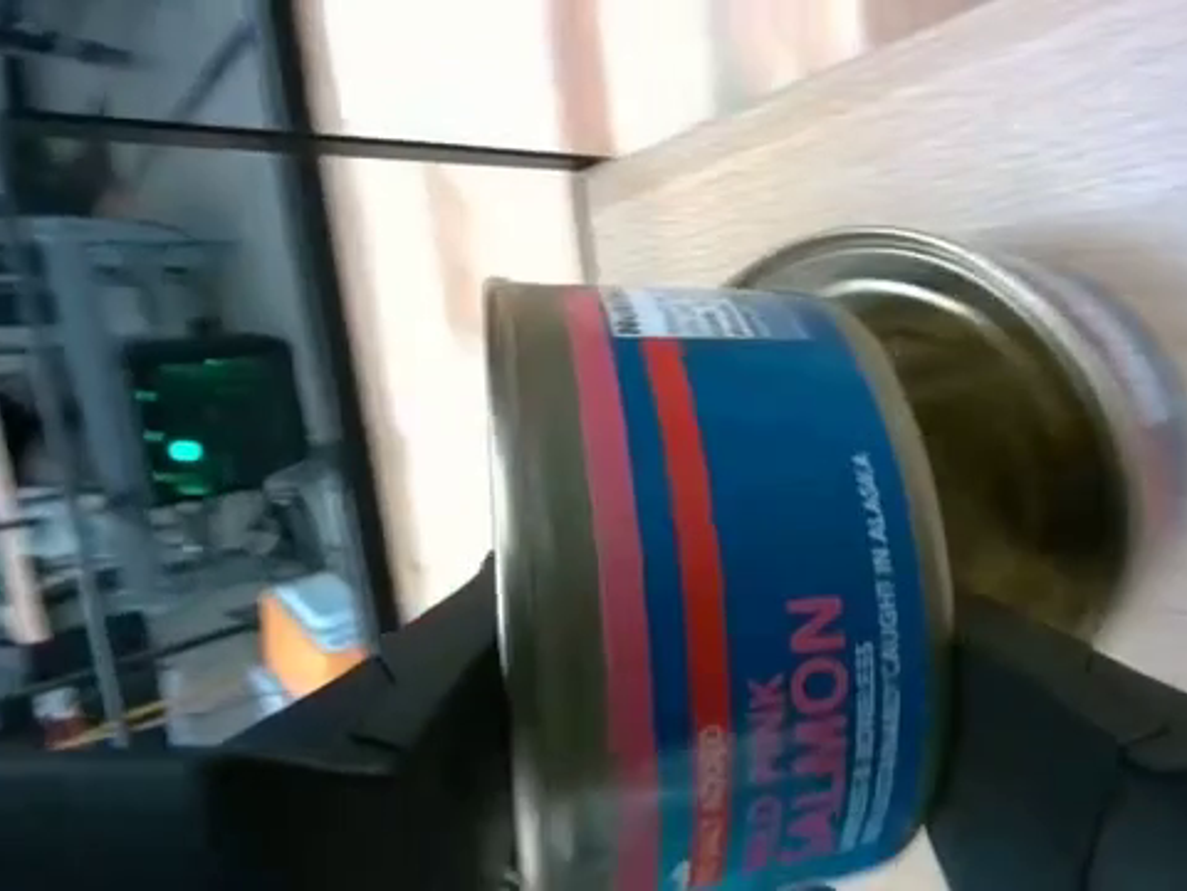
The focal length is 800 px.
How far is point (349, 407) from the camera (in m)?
0.442
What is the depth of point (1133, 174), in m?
0.130
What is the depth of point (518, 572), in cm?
7.4
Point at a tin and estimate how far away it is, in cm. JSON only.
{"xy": [725, 615], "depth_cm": 7.4}
